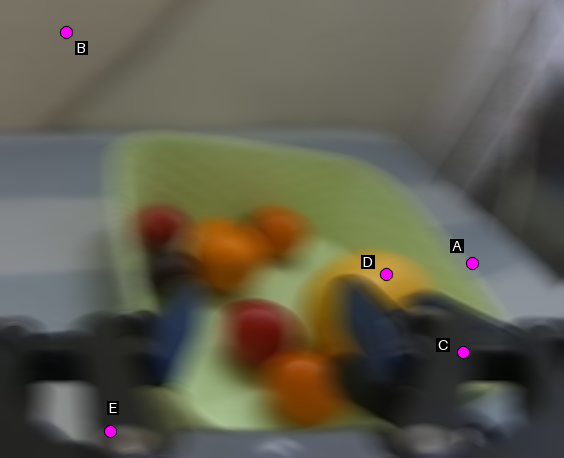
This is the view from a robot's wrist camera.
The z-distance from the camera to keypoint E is 6.4 centimetres.
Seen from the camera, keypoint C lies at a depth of 8.8 centimetres.
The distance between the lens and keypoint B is 27.3 centimetres.
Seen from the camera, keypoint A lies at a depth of 38.0 centimetres.
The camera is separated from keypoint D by 21.7 centimetres.
